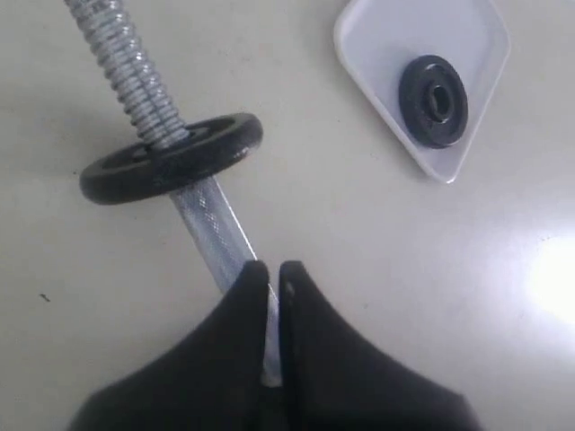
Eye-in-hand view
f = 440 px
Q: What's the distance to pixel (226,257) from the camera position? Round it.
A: about 22 centimetres
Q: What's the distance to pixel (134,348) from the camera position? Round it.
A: about 25 centimetres
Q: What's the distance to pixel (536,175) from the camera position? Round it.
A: about 55 centimetres
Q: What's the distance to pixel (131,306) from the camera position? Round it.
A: about 26 centimetres
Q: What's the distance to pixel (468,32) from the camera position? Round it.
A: about 51 centimetres
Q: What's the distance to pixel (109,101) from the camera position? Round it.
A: about 27 centimetres
